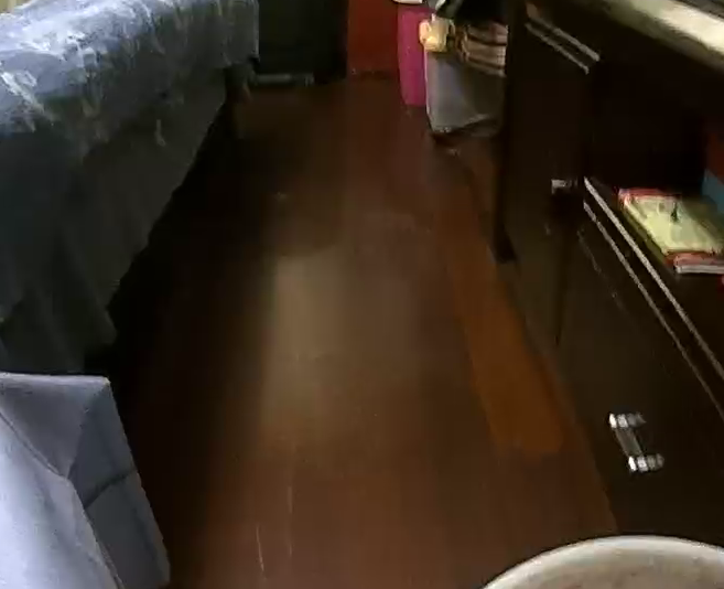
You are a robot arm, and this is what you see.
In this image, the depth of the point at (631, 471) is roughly 25.8 inches.
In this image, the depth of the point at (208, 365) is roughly 45.8 inches.
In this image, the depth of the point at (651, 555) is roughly 11.0 inches.
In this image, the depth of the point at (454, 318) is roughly 48.3 inches.
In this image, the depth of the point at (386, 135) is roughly 82.9 inches.
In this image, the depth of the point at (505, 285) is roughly 51.6 inches.
